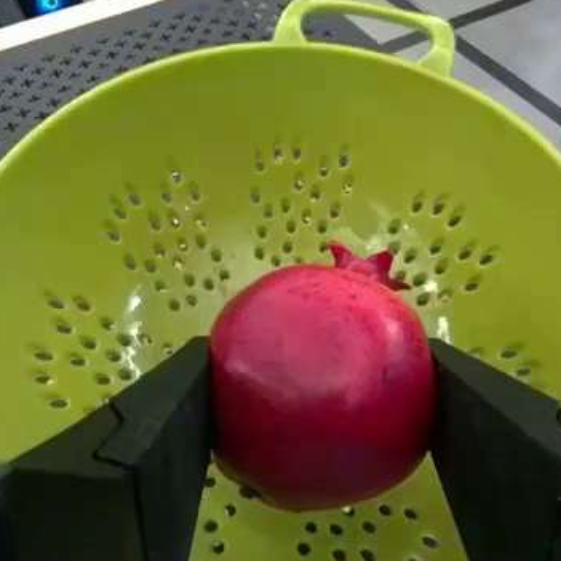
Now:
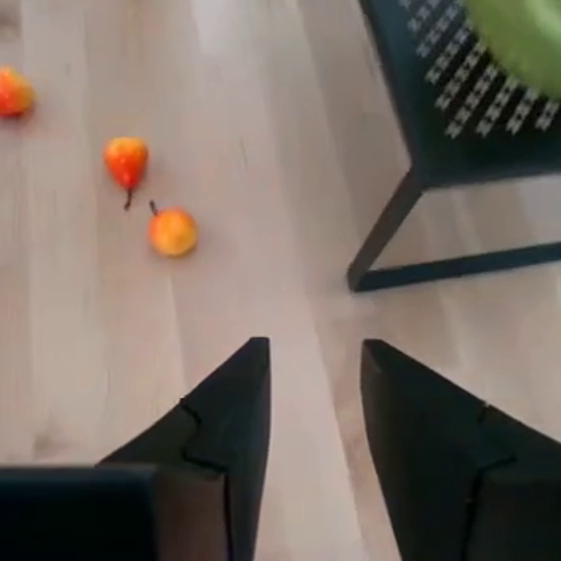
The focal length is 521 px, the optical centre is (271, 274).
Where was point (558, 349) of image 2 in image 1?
out of view
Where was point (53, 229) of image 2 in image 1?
out of view
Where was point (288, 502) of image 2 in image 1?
out of view
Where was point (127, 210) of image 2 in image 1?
out of view
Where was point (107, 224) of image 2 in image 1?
out of view
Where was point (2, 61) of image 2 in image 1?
out of view
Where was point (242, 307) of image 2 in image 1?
out of view
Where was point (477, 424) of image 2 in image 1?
on the gripper
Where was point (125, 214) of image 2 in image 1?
out of view
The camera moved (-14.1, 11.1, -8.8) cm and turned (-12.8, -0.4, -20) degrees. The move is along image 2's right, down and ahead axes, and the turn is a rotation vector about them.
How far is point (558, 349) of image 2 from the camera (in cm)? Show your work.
In image 1: out of view, so can't triangulate
Estimated depth ≈ 37.5 cm
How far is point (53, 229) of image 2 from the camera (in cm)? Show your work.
In image 1: out of view, so can't triangulate
Estimated depth ≈ 36.2 cm
